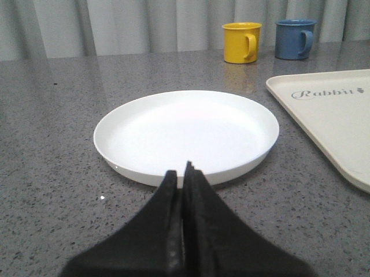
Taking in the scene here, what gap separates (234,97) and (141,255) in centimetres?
30.8

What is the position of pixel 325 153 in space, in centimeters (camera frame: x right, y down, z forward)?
(12.3, 2.4, 25.1)

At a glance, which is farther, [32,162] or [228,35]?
[228,35]

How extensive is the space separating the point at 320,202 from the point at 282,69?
1.162 ft

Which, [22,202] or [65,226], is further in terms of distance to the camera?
[22,202]

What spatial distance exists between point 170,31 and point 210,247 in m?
0.67

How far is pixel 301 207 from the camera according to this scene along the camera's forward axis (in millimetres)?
205

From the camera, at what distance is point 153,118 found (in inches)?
13.73

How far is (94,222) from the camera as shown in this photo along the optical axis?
202 mm

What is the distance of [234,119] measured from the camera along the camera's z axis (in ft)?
1.09

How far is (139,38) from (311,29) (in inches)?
14.69

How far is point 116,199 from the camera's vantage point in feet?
0.73

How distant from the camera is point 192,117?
13.76 inches

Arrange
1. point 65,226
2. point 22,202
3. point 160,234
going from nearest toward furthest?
point 160,234
point 65,226
point 22,202

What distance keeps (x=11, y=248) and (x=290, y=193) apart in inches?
7.79

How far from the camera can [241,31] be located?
528 mm

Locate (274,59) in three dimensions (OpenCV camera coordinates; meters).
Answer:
(0.182, -0.135, 0.581)

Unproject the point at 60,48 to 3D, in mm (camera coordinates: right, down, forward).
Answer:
(-300, -185, 681)

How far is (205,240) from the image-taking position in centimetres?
7.0

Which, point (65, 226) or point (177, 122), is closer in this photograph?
point (65, 226)

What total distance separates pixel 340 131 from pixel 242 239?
268 mm

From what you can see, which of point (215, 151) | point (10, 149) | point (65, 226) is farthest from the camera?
point (10, 149)

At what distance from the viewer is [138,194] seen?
226mm
